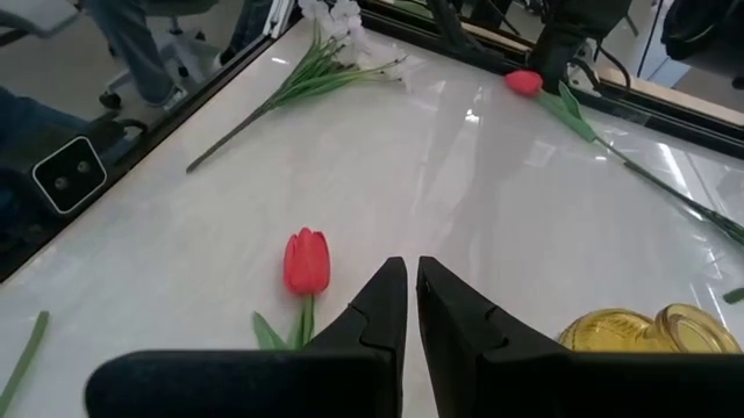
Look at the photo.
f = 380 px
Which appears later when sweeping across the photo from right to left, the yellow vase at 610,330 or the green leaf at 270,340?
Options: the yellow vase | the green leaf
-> the green leaf
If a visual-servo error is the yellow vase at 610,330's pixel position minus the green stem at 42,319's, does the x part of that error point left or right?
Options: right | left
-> right
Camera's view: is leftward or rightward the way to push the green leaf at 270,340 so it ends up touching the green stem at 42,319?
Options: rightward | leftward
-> leftward
